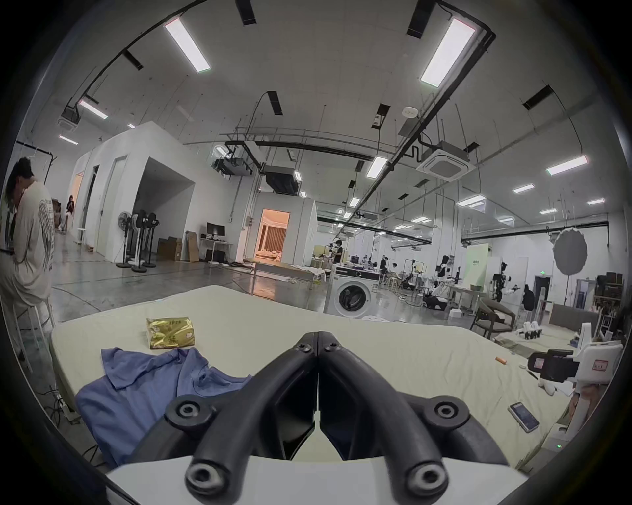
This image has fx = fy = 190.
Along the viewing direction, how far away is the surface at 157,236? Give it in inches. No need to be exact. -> 176 inches
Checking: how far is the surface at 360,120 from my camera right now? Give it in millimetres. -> 4859 millimetres
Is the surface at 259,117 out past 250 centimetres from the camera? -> yes
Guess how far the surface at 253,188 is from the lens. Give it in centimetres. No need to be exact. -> 679 centimetres
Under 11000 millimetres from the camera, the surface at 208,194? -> yes
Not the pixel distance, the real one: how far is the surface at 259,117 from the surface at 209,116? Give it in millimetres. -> 2145 millimetres
